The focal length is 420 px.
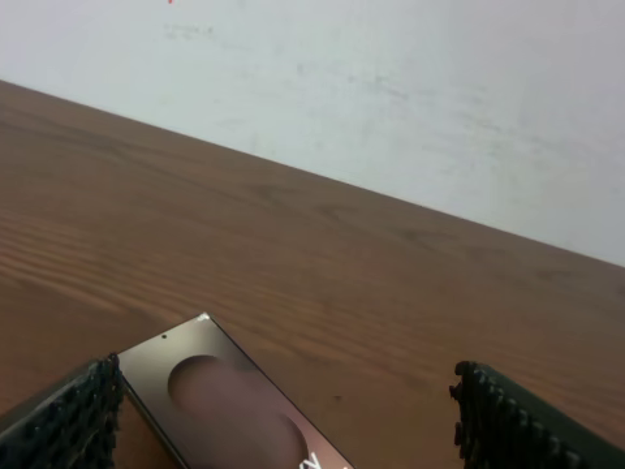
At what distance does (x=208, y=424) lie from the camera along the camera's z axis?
0.244 m

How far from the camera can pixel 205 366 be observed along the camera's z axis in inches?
10.80

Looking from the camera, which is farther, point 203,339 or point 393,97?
point 393,97

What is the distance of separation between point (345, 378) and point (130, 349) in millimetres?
154

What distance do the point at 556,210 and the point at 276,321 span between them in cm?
51.5

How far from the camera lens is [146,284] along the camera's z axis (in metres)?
0.331

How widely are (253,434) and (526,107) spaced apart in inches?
21.04

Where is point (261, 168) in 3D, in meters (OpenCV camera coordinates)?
(-0.070, -0.089, 0.572)

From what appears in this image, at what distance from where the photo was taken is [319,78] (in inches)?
21.47

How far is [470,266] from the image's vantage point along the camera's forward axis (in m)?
0.532

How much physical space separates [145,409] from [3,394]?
78 mm

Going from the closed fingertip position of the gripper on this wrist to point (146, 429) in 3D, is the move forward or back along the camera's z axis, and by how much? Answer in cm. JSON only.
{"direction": "forward", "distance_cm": 14.3}

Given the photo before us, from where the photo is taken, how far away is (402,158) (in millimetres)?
603

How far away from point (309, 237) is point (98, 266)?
216 mm

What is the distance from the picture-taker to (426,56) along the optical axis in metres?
0.532

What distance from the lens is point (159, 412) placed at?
241 mm

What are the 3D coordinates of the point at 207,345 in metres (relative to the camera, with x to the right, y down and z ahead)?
(-0.072, 0.076, 0.288)

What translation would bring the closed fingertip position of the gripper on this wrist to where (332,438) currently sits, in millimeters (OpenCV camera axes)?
(17, 98, 178)

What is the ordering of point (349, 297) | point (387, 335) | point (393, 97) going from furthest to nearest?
1. point (393, 97)
2. point (349, 297)
3. point (387, 335)

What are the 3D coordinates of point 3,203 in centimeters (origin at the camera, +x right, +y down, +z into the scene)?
(-26.7, -2.6, 35.4)

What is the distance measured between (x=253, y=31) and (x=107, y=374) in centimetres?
51.3

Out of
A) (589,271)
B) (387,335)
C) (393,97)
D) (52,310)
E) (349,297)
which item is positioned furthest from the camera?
(589,271)

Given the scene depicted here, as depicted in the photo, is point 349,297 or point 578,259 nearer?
point 349,297

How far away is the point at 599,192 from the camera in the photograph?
0.635 metres

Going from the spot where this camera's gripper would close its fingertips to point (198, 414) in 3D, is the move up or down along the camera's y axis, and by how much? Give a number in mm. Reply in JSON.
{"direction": "down", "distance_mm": 73}

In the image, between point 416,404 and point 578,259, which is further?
point 578,259

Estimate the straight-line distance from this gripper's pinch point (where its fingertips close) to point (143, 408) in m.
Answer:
0.183
